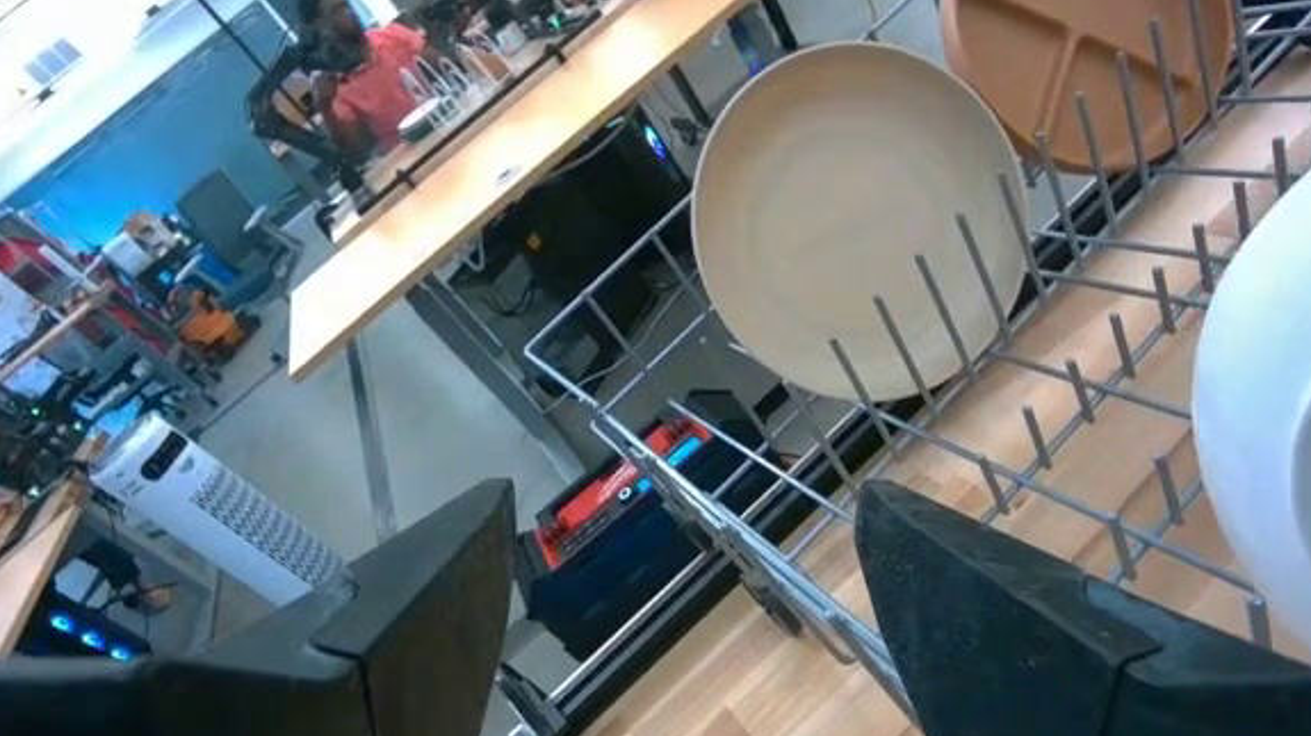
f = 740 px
[INFO] breadth of the white plate near (856, 146) (inches): 6.8
[INFO] the white plate near (856, 146) range from camera (inches): 16.0
[INFO] sensor-to-tan plate near (1038, 19) distance (inches): 17.1
